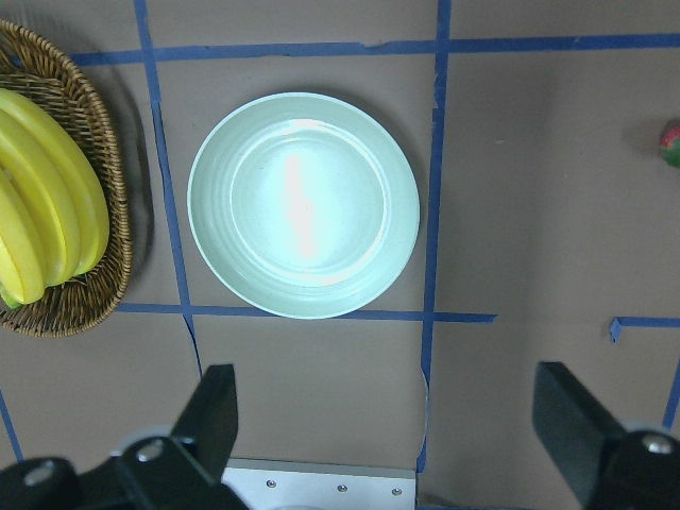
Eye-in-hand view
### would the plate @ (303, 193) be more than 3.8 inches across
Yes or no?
yes

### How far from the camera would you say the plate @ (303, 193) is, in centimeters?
about 42.9 centimeters

